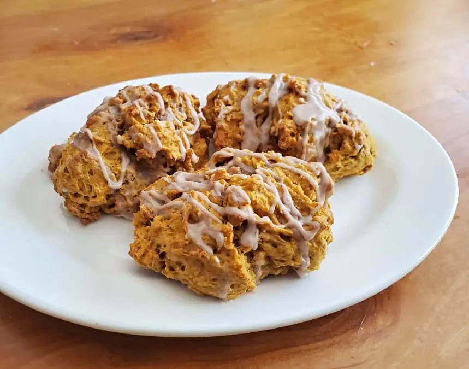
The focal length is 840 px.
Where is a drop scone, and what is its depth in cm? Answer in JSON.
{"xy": [236, 222], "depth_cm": 37.0}
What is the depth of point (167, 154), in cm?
42.7
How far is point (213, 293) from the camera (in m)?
0.36
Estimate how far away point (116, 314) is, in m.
0.35
